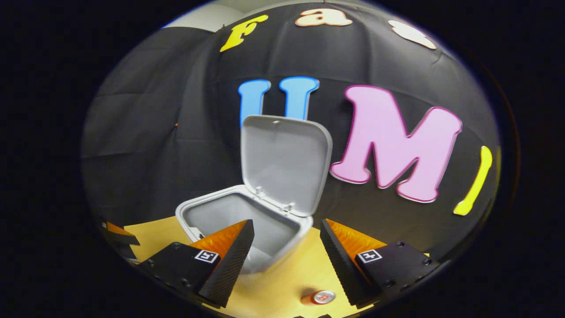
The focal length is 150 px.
Is the spot at pixel (331, 188) or the lid at pixel (284, 161) the nearer one? Answer in a sentence. For the spot at pixel (331, 188) versus the lid at pixel (284, 161), closer to the camera is the lid at pixel (284, 161).
Next: the spot at pixel (366, 99) or the spot at pixel (210, 186), which is closer to the camera? Answer in a sentence. Comparing the spot at pixel (366, 99) and the spot at pixel (210, 186), the smaller distance from the camera belongs to the spot at pixel (366, 99).
Quick one: depth of the spot at pixel (260, 106) in centimetres? A rough figure will do. Answer in a sentence. From the lens, the spot at pixel (260, 106) is about 43 centimeters away.
In this photo, does the spot at pixel (247, 138) lie less than 50 centimeters from the point the shot was taken from? (Y/N) Y
How far is the spot at pixel (176, 151) from me, looking through this camera in centimetres? A rough figure will do. Answer in a sentence. Relative to the camera, the spot at pixel (176, 151) sits at a depth of 57 centimeters.
Work out how far the spot at pixel (393, 171) is from the camera's viewpoint. [centimetres] A rough figure will do. Answer in a sentence. The spot at pixel (393, 171) sits 29 centimeters from the camera.
